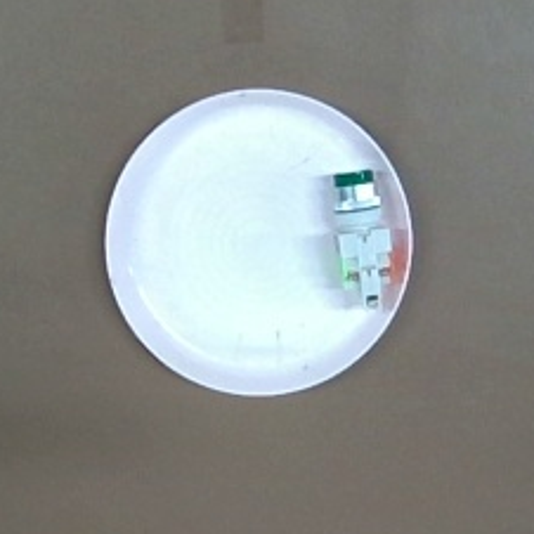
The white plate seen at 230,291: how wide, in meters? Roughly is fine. 0.18m
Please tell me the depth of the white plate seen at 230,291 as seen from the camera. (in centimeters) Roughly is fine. 57cm
